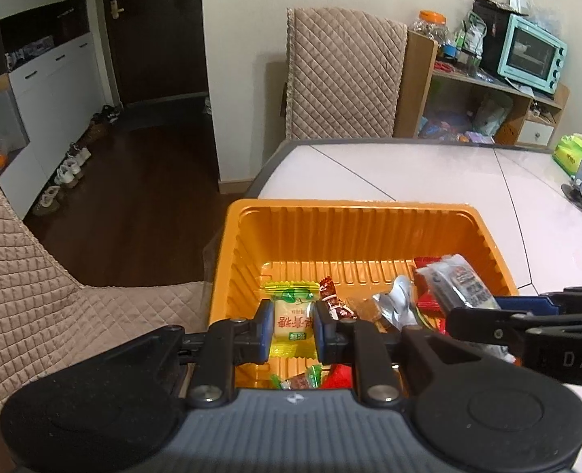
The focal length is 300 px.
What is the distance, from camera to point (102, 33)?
6.094ft

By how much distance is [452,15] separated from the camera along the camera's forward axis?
0.950m

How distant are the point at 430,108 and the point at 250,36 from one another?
2.925 feet

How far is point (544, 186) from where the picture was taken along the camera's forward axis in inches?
18.74

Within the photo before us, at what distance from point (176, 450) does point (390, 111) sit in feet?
4.012

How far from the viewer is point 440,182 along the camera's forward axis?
451 millimetres

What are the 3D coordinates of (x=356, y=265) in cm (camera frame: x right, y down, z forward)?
(7.3, 3.3, 32.9)

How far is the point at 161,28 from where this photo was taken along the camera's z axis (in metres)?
1.995

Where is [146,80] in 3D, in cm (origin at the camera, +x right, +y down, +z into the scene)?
(-136.5, -146.2, 233.1)

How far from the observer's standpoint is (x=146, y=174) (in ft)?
5.556

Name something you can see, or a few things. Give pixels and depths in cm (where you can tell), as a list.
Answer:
- white table (424, 171): 46.8 cm
- yellow-green candy packet (291, 321): 14.7 cm
- mint toaster oven (531, 56)
- orange tray (355, 224): 30.7 cm
- green tissue pack (578, 153)

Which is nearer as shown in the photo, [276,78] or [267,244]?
[267,244]

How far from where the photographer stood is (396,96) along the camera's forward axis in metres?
1.026

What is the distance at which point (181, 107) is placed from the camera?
2362 mm

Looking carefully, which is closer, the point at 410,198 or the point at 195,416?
the point at 195,416

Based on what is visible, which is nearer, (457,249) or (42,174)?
(457,249)

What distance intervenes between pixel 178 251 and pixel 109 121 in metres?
1.779

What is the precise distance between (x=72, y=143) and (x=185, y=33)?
1310 millimetres
